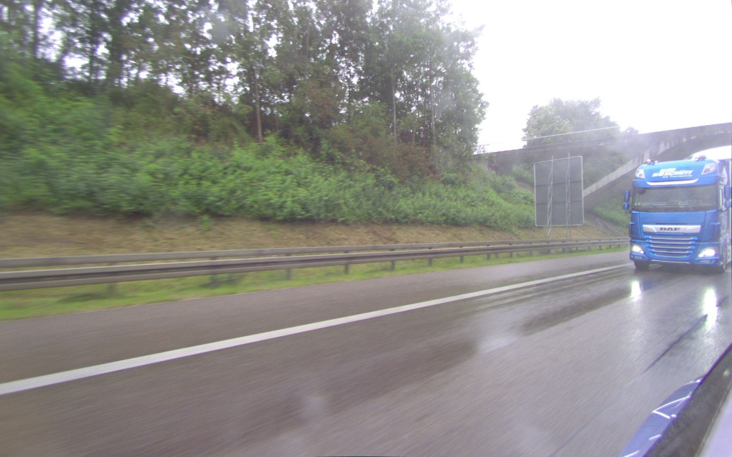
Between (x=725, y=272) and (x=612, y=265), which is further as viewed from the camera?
(x=612, y=265)

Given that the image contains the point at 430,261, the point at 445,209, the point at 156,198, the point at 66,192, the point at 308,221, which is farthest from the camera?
the point at 445,209

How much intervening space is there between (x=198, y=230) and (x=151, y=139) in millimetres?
5923

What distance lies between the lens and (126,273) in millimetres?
7521

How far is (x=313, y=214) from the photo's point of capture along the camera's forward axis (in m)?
15.9

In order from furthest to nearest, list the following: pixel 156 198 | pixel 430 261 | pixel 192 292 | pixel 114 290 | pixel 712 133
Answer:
pixel 712 133
pixel 430 261
pixel 156 198
pixel 114 290
pixel 192 292

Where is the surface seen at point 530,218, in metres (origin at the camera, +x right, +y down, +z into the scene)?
(12.60, -0.38, 28.21)

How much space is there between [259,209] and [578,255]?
16.0m

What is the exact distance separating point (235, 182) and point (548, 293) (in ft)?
37.1

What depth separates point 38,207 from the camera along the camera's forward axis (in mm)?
10479

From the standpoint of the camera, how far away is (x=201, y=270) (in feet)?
27.5

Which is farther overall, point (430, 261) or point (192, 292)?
point (430, 261)

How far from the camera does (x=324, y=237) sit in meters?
15.7

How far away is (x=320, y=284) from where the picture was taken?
31.8 feet

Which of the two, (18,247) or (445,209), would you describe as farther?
(445,209)

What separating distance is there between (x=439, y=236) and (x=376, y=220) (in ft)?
13.0

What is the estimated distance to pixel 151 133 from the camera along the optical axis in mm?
16036

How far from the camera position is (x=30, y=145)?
11772 millimetres

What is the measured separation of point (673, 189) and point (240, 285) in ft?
52.9

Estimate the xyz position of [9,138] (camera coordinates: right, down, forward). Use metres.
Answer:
(-10.76, -2.54, 11.58)

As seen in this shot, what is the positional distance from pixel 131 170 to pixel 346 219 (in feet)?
28.1

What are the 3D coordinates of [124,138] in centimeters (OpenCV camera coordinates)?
(-1021, -354, 1632)

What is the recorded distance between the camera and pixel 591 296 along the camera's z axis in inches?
320
